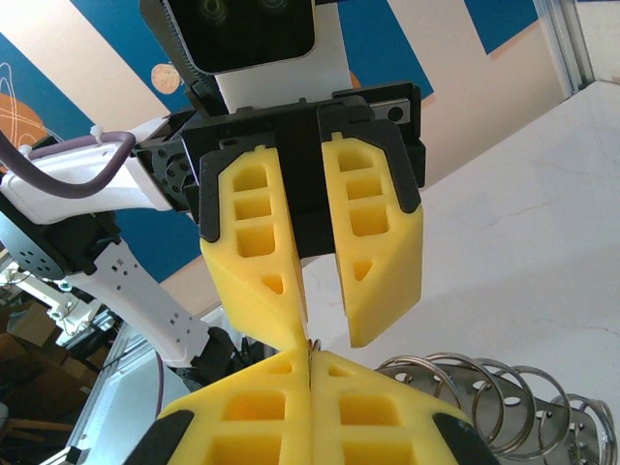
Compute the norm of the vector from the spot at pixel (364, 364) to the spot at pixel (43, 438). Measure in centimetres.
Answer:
Approximately 290.6 centimetres.
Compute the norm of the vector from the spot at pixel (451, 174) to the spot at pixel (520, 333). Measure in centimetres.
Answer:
Approximately 37.0 centimetres.
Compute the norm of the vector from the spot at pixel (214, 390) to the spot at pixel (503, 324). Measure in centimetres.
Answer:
Approximately 45.7 centimetres.
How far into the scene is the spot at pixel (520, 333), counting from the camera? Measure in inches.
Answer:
16.8 inches.
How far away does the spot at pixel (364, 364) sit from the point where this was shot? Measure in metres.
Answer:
Somewhere near 0.527 metres.
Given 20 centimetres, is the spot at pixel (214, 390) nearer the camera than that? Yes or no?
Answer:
Yes
